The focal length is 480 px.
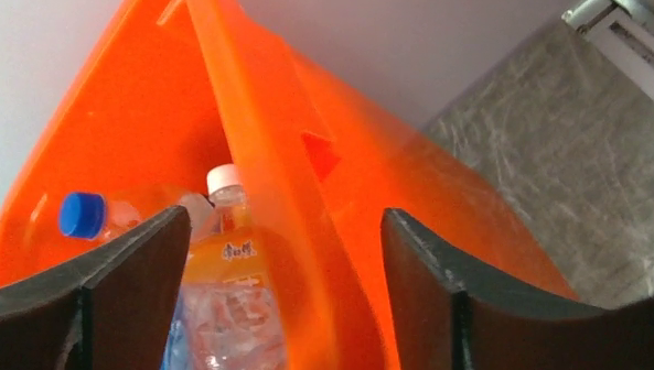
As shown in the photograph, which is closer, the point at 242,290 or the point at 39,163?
the point at 242,290

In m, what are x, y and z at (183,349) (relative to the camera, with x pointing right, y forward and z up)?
(-0.076, 0.253, -0.086)

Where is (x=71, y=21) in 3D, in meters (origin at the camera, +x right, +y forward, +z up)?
(-0.201, 0.358, 0.129)

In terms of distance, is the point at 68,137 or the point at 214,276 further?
the point at 68,137

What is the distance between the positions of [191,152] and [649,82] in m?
0.41

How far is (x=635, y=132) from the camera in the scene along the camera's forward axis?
0.43 m

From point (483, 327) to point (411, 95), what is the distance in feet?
1.60

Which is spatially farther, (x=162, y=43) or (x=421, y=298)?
(x=162, y=43)

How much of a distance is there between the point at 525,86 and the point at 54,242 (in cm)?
47.8

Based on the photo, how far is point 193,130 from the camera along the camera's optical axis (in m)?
0.37

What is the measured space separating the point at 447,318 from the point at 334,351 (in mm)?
41

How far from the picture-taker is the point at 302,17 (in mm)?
417

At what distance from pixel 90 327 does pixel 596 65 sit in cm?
50.6

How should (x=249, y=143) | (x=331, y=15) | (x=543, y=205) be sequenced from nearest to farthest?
(x=249, y=143), (x=331, y=15), (x=543, y=205)

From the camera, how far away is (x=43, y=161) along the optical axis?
350 millimetres

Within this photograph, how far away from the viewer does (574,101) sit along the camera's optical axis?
1.546ft

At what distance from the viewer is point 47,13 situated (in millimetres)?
348

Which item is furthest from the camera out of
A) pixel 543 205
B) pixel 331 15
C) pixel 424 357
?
pixel 543 205

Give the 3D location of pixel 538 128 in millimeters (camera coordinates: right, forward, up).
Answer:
(213, 489, 58)

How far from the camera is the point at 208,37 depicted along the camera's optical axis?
0.20 metres

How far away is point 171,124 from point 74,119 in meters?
0.07

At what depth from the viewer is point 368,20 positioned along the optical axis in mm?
440

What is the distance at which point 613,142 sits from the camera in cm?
44.0
